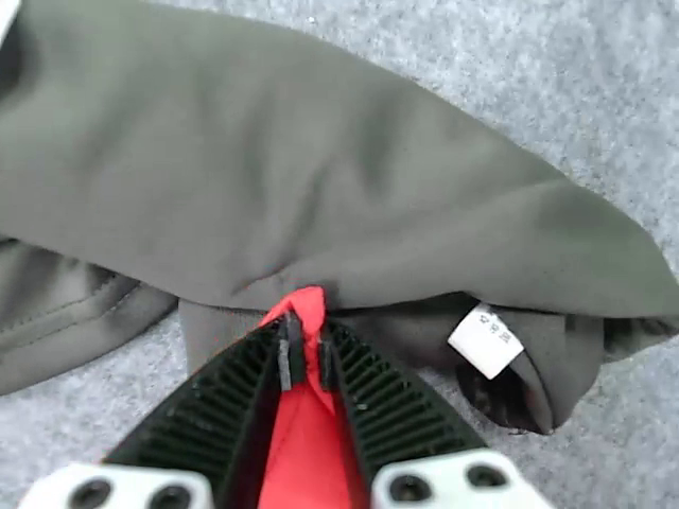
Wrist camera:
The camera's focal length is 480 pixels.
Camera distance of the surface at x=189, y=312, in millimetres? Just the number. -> 147
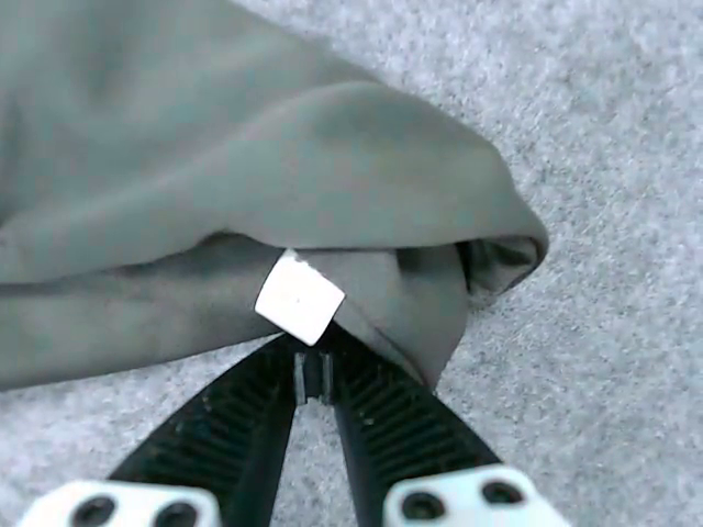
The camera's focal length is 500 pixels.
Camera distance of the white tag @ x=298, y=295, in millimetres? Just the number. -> 136
